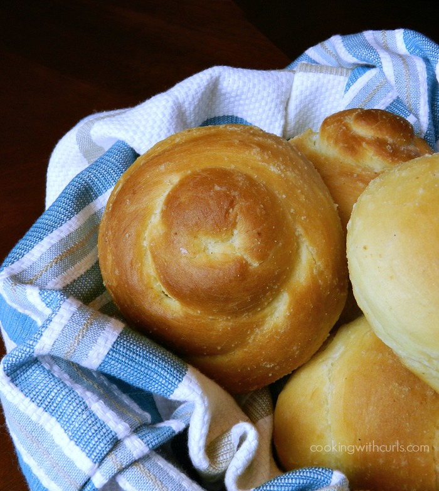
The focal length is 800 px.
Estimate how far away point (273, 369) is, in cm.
29.9
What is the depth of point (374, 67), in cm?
37.8
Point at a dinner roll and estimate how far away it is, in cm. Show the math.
Location: (226, 252)
Edge pixels: (158, 143), (297, 365)
Size in pixels = √((297 - 158)² + (365 - 143)²) = 262 px
Real size ≈ 9.5 cm
Depth = focal length · real size / size in pixels = 800 · 9.5 / 262 = 29.0 cm
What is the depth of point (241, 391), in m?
0.304
